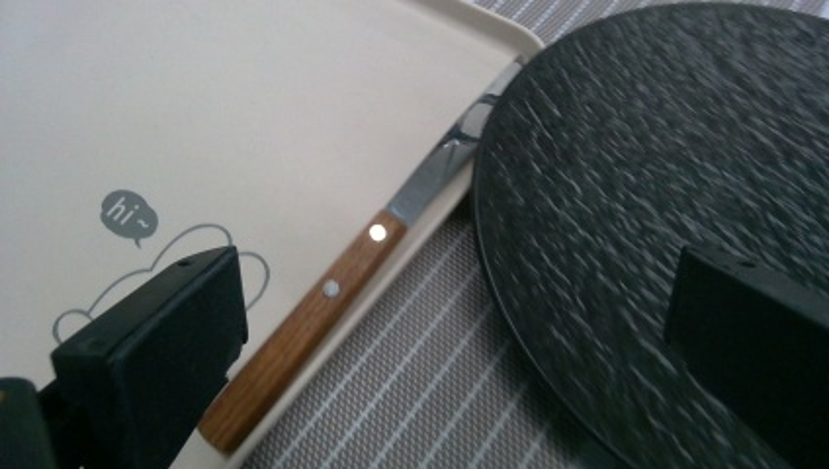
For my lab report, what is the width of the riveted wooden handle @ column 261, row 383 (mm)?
15
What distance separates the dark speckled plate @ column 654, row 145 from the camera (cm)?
17.3
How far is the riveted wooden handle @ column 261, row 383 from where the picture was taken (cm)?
14.5
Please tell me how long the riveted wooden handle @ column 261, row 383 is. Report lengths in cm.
10.1
